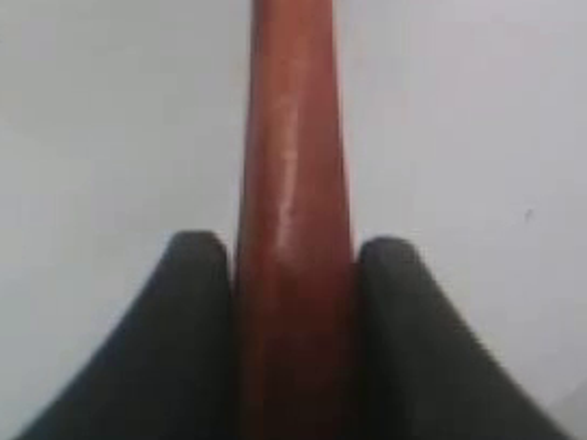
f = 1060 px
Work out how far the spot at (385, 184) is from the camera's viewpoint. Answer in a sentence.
The distance from the camera to the spot at (385, 184) is 0.318 metres.
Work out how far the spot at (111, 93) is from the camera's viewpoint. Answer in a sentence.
The distance from the camera to the spot at (111, 93) is 0.241 metres.
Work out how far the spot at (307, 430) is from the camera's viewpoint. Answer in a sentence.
The distance from the camera to the spot at (307, 430) is 0.107 metres.
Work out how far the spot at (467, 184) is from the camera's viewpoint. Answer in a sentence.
The distance from the camera to the spot at (467, 184) is 0.341 metres.
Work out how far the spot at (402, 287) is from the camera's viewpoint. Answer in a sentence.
The distance from the camera to the spot at (402, 287) is 0.105 metres.
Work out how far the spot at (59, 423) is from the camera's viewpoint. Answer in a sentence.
The distance from the camera to the spot at (59, 423) is 0.083 metres.
